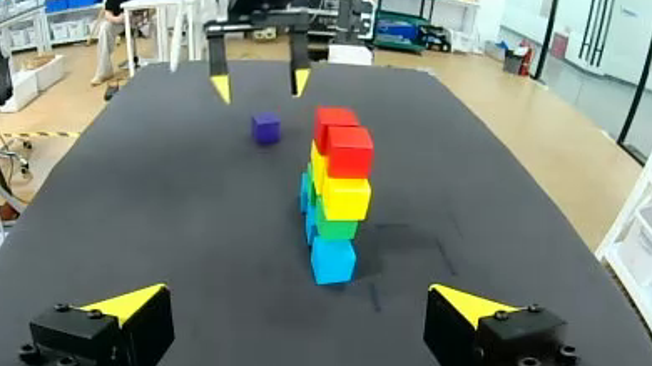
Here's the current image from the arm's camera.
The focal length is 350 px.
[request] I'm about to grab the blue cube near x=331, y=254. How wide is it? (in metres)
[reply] 0.035 metres
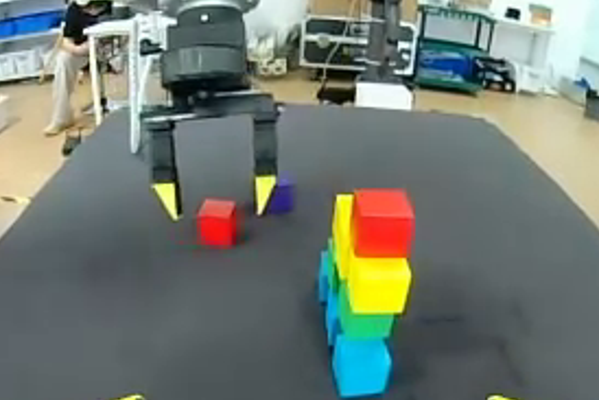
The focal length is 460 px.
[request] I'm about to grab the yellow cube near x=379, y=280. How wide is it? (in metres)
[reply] 0.036 metres
